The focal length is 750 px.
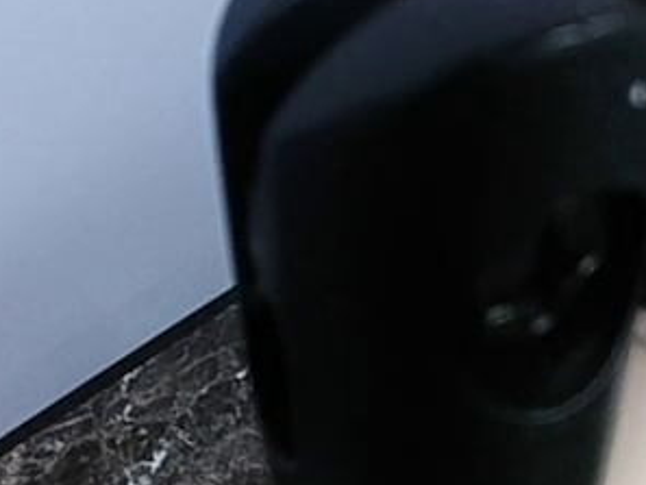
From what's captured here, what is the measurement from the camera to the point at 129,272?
0.585 metres

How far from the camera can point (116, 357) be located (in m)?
0.612

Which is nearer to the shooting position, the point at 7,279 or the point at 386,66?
the point at 386,66

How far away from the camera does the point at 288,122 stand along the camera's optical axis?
0.044 meters

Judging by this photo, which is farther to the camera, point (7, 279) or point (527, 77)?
point (7, 279)

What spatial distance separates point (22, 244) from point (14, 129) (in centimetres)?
8.7

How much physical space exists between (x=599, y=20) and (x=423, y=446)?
0.030 meters

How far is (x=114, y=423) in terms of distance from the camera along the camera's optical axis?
1.794ft

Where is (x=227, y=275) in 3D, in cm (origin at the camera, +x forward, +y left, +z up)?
(66.0, 8.5, -2.9)

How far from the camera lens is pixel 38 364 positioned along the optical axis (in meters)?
0.560

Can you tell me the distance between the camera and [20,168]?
483 millimetres

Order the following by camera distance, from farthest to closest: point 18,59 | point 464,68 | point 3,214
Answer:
point 3,214, point 18,59, point 464,68

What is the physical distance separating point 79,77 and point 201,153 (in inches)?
5.08

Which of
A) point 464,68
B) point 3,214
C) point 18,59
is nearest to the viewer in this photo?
point 464,68

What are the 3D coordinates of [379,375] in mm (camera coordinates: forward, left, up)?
(47, -4, -8)

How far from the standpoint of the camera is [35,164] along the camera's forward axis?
0.491 meters

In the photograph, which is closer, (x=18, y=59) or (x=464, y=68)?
(x=464, y=68)

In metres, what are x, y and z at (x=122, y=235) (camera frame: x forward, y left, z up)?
(0.567, 0.155, 0.005)

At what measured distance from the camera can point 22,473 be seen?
0.516 meters

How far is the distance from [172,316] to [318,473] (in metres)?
0.600

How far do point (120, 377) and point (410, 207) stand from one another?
1.892 feet

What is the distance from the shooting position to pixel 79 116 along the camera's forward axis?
1.635 feet
